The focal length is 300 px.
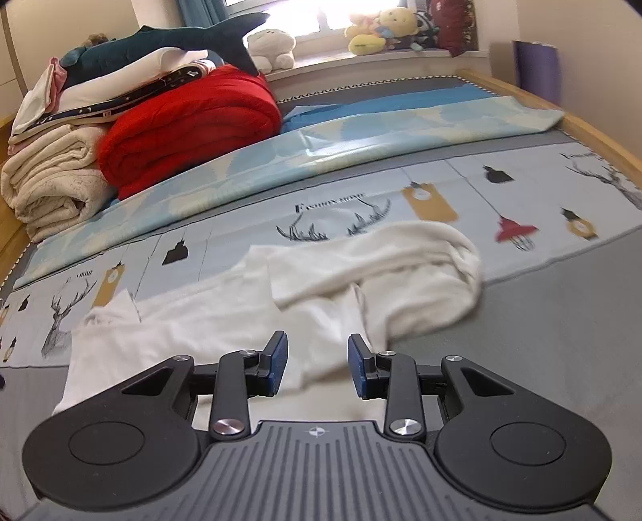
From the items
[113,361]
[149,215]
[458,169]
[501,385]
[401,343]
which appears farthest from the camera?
[149,215]

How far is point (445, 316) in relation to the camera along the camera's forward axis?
29.7 cm

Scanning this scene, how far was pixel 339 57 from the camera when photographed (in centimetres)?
110.1

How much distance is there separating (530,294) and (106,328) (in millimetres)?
597

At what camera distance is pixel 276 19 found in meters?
1.518

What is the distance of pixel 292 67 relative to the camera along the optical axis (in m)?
1.078

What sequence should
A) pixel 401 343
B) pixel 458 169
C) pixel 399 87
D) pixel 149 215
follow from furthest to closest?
pixel 399 87
pixel 149 215
pixel 458 169
pixel 401 343

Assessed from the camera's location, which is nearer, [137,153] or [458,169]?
[458,169]

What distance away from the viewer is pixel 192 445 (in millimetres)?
48

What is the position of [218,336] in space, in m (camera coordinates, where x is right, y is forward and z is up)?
(-0.122, 0.335, -0.090)

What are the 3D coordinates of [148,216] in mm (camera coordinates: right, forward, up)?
(-417, 638, 110)

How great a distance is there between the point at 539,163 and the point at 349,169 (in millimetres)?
408

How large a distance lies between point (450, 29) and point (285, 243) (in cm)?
125.8

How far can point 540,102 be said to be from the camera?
0.645m

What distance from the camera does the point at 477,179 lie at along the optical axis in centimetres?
47.2

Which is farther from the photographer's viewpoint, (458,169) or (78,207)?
(78,207)

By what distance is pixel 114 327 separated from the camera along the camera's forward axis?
0.376 metres

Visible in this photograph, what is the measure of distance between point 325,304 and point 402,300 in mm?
85

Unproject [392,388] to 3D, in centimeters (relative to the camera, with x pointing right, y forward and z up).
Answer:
(1.9, 7.4, -3.4)

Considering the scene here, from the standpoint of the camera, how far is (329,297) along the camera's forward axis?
0.342 meters

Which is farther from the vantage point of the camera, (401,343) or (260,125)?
(260,125)

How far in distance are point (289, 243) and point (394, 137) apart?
38.0 cm

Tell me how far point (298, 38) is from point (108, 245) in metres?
1.637
